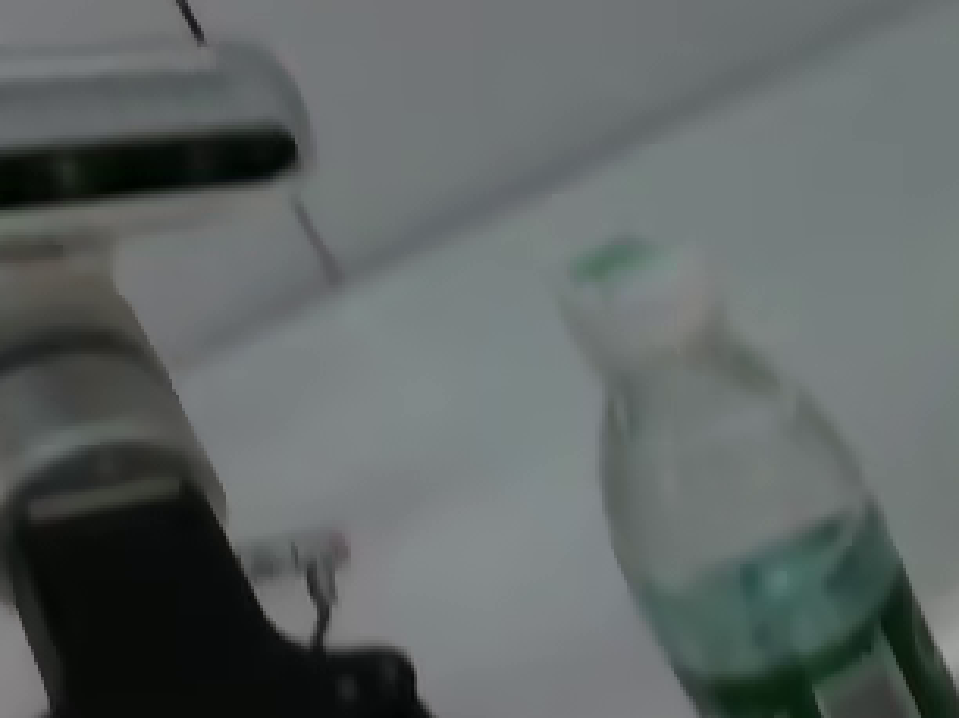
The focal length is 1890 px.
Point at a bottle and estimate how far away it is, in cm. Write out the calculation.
Location: (766, 594)
Edge pixels: (648, 620), (877, 505)
Apparent size = √((877 − 648)² + (620 − 505)²) = 256 px
Real size ≈ 5.8 cm
Distance = focal length × real size / apparent size = 1890 × 5.8 / 256 = 42.8 cm
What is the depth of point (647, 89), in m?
0.96
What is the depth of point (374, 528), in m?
0.70
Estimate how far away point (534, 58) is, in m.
0.94
